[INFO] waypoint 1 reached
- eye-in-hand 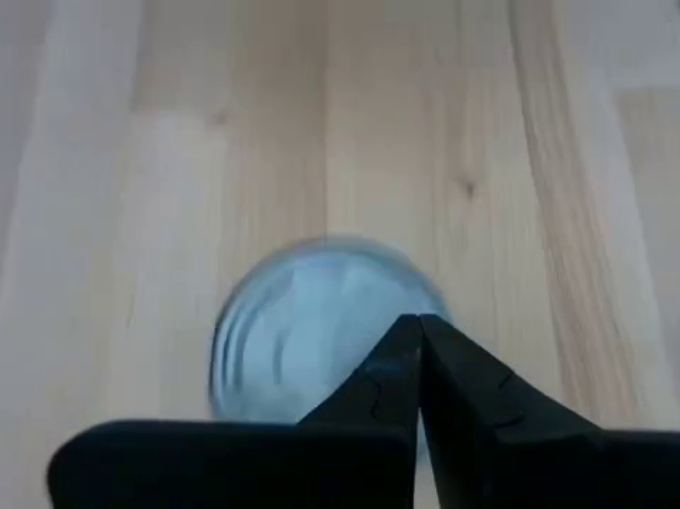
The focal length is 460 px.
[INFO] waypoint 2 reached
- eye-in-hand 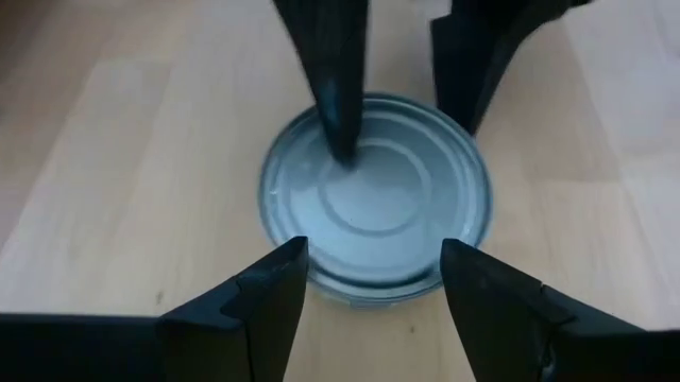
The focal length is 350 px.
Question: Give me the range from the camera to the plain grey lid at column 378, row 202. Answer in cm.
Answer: roughly 12.6 cm

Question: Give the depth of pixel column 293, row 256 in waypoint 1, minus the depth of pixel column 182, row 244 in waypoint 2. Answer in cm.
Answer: 4.6 cm

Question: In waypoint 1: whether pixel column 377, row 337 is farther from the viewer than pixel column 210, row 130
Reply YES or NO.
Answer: NO

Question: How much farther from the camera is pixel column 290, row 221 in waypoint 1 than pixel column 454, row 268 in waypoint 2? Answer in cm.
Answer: 10.4 cm

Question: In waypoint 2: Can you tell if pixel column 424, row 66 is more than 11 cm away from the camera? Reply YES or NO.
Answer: YES

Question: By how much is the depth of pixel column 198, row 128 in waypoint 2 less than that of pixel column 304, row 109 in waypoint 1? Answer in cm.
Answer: 3.9 cm

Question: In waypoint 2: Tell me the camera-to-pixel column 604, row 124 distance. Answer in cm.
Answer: roughly 17.6 cm

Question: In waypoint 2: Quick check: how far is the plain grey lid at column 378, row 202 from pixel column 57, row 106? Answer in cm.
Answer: roughly 18.2 cm

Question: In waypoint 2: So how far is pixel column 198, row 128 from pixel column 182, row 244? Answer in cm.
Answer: roughly 6.3 cm

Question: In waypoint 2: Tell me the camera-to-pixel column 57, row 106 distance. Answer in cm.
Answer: roughly 18.3 cm

